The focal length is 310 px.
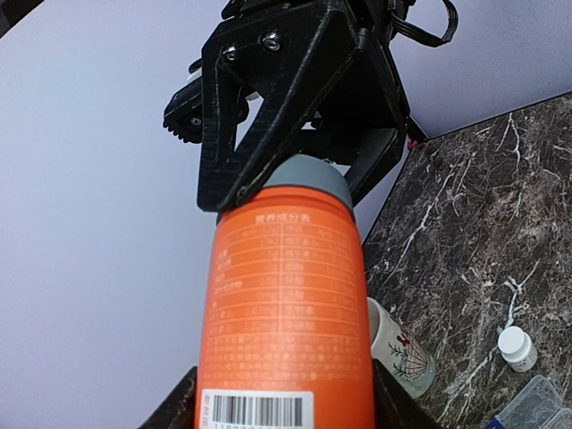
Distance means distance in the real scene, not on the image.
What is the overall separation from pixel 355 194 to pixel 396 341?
217 mm

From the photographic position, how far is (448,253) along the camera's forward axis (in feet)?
1.418

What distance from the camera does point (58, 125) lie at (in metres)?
0.458

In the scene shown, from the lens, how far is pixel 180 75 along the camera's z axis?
0.560 metres

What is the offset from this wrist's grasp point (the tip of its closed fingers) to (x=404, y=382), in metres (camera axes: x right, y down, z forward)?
(0.137, 0.130, 0.194)

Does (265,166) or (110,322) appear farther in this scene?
(110,322)

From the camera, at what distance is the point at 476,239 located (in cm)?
39.8

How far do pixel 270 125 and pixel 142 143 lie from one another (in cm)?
51.3

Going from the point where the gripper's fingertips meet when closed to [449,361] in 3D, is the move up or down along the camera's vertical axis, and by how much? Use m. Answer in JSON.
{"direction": "down", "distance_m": 0.126}

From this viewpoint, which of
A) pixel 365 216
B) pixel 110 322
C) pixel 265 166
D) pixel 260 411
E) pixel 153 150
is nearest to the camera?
pixel 260 411

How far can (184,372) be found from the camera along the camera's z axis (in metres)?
0.512

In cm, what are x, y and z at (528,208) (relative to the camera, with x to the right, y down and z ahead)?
(36.0, -1.0, 34.0)

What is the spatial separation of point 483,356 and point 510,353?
81 millimetres

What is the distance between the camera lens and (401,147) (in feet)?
0.474

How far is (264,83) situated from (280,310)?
0.305 feet

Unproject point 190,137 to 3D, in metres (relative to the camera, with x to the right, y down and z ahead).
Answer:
(-0.060, -0.054, 0.199)

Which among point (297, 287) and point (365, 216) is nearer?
point (297, 287)

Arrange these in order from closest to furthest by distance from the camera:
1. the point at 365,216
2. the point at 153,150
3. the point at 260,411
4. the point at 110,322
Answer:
the point at 260,411, the point at 110,322, the point at 153,150, the point at 365,216

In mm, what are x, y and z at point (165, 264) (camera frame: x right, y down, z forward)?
(-203, 87, 523)

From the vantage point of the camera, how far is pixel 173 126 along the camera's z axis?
0.188 m

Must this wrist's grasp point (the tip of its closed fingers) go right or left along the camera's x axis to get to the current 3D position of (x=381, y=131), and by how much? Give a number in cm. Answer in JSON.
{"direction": "right", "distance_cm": 4.8}

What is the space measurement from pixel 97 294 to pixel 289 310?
0.528m

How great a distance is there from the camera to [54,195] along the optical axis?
0.451m

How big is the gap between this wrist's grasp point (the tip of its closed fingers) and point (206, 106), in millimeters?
103

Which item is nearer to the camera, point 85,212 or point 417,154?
point 85,212

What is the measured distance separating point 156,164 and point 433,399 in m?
0.571

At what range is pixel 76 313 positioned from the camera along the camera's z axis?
0.448 meters
